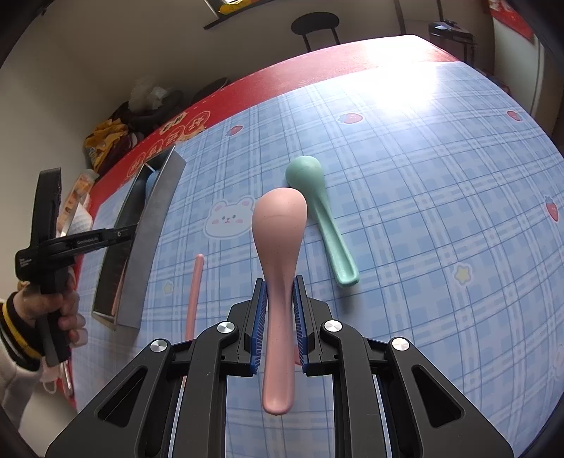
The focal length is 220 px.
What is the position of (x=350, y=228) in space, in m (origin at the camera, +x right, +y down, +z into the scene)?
(0.059, -0.005, 0.172)

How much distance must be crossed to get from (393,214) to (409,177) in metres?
0.044

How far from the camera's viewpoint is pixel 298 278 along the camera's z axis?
115mm

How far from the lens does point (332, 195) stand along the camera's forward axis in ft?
0.632

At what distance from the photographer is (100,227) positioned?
41.2 cm

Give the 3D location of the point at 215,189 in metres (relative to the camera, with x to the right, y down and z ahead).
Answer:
(-0.078, -0.056, 0.263)

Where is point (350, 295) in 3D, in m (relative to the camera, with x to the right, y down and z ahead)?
(0.053, 0.045, 0.149)

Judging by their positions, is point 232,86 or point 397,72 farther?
point 232,86

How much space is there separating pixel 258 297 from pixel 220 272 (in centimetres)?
11.3

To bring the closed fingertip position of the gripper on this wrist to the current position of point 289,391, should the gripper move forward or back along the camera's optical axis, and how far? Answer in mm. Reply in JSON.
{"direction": "back", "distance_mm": 40}

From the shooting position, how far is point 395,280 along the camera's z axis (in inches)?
5.49

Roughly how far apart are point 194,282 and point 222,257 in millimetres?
41

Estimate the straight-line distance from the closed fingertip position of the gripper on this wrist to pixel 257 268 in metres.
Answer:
0.064

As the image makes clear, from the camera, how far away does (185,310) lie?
20.1 centimetres

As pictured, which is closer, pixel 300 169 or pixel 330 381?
pixel 330 381

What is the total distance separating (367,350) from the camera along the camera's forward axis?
0.216ft

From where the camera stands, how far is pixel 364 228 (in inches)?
6.57

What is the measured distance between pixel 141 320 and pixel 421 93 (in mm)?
481

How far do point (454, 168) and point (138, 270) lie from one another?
0.368 metres

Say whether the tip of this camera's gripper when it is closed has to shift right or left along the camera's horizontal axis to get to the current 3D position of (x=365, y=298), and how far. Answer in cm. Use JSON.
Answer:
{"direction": "right", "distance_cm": 6.2}

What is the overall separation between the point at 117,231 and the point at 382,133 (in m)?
0.328

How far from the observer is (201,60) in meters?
0.854

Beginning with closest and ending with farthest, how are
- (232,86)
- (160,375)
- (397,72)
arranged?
(160,375), (397,72), (232,86)

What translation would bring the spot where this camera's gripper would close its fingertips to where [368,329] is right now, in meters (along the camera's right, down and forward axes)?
(0.062, 0.030, 0.003)

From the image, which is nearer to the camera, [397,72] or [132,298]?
[132,298]

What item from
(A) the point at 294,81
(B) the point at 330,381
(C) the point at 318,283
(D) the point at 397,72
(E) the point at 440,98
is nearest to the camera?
(B) the point at 330,381

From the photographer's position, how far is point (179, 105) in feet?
3.453
